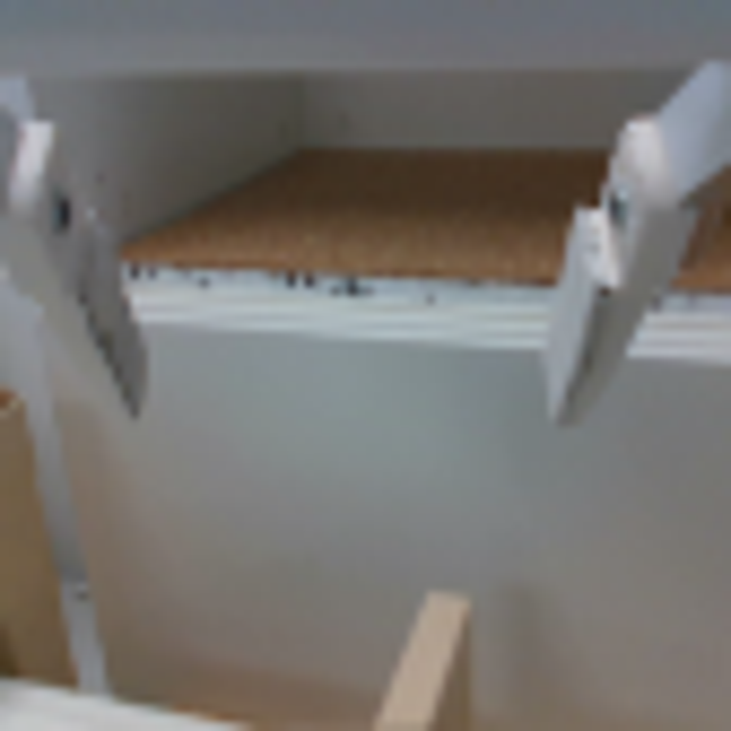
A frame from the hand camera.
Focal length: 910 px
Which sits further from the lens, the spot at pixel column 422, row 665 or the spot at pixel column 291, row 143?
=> The farther one is the spot at pixel column 291, row 143.
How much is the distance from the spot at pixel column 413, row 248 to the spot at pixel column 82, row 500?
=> I'd say 22.9 cm.
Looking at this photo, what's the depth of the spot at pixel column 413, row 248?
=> Depth: 50.1 cm.
